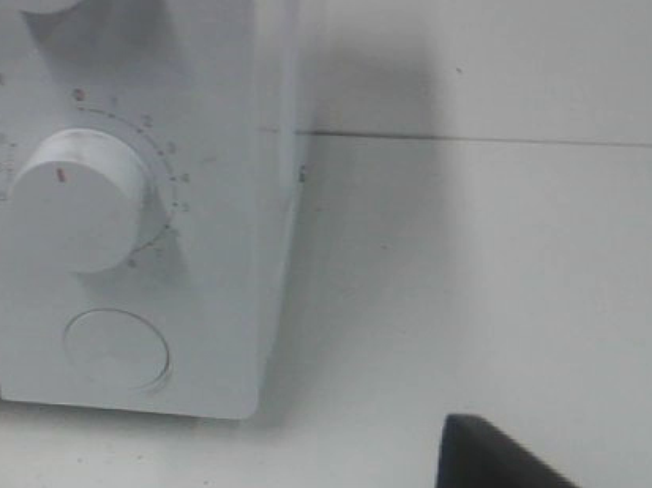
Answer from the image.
<question>Looking at the timer knob at pixel (84, 191), how wide is it, in inches? Tell me briefly.</question>
<answer>Roughly 1.4 inches.</answer>
